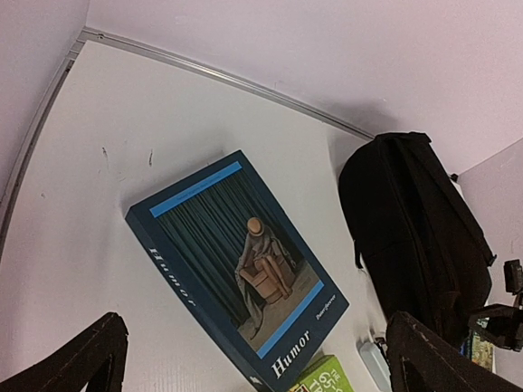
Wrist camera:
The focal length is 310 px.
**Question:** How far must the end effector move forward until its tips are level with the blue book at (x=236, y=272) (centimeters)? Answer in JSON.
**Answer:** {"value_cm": 19.4}

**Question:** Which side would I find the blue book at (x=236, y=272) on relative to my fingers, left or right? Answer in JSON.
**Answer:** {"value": "left"}

